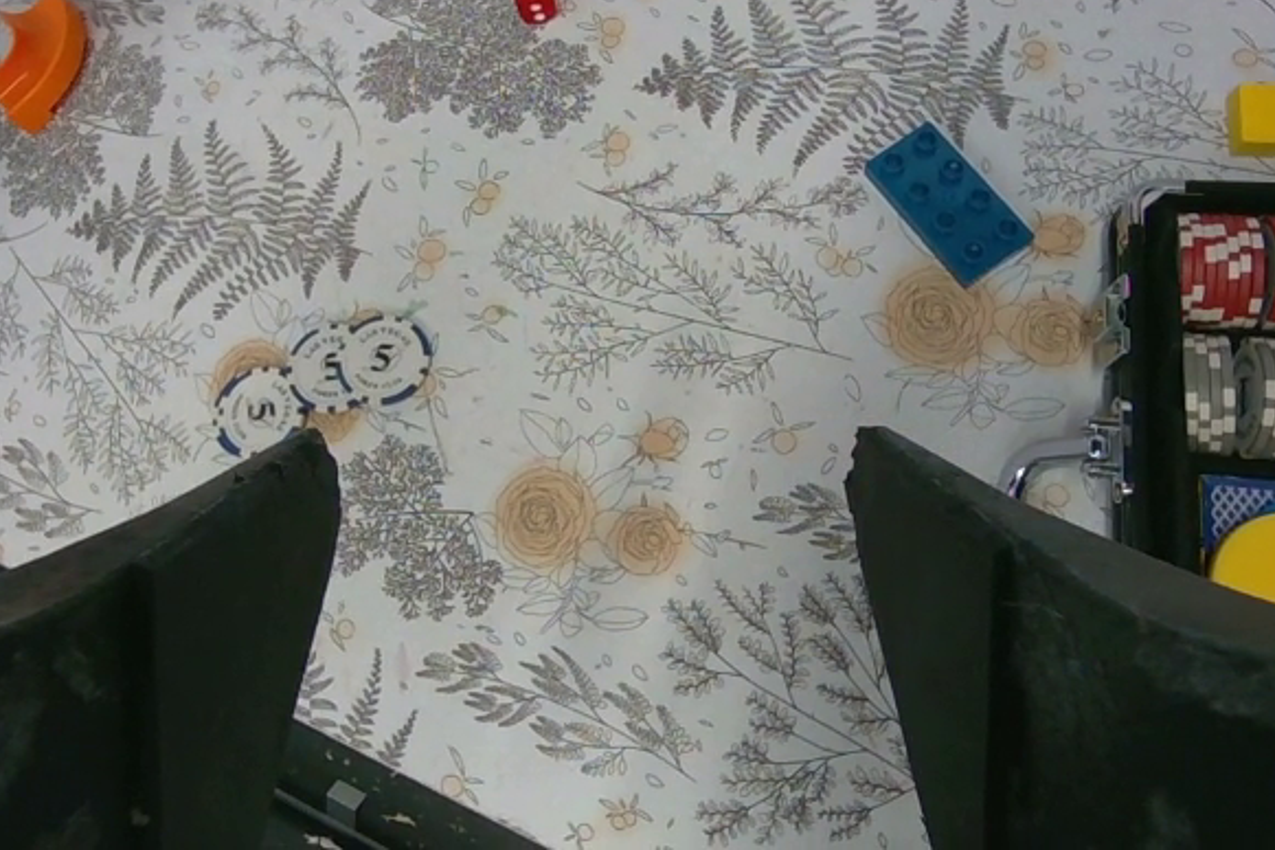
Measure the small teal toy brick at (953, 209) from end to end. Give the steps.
Physical size: about 6.2 cm
Opposite edges: (897, 144), (999, 262)
Size in pixels = sqrt((999 - 897)^2 + (262 - 144)^2) = 156 px
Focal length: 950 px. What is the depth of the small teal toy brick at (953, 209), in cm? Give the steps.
Depth = focal length * physical size / size in pixels = 950 * 6.2 / 156 = 37.8 cm
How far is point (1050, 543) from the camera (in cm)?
9.5
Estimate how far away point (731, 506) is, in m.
0.362
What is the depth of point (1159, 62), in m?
0.381
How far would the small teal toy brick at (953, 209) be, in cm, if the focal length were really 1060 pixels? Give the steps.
Depth = focal length * physical size / size in pixels = 1060 * 6.2 / 156 = 42.1 cm
